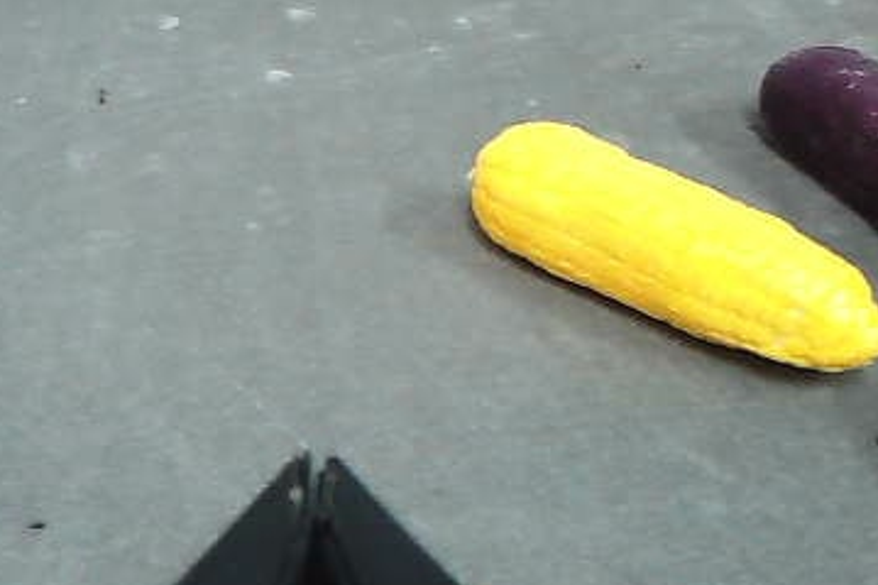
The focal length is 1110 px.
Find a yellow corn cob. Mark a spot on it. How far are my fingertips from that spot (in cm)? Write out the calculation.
Where the fingertips would meet: at (313, 495), depth: about 13.3 cm
Yellow corn cob: at (602, 219), depth: about 33.0 cm
Ahead = object depth - fingertip depth = 33.0 - 13.3 = 19.7 cm
Right of the fingertips: about 8.6 cm
Down from the fingertips: about -4.2 cm
Total distance = sqrt(ahead^2 + right^2 + down^2) = sqrt(19.7^2 + 8.6^2 + (-4.2)^2) = 21.9 cm
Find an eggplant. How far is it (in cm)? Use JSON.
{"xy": [847, 116], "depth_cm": 38.3}
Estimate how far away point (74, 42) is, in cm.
53.1
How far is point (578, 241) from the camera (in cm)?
33.6
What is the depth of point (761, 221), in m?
0.317
